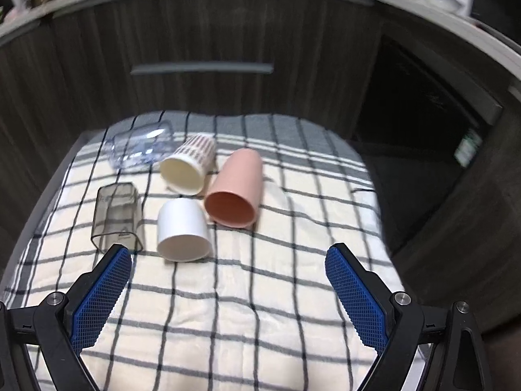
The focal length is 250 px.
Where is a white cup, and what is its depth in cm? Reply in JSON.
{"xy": [183, 233], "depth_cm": 27.2}
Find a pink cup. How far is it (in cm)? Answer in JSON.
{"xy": [232, 202], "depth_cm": 35.1}
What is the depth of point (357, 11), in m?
0.665
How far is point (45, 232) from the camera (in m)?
0.333
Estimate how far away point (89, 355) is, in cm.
21.0
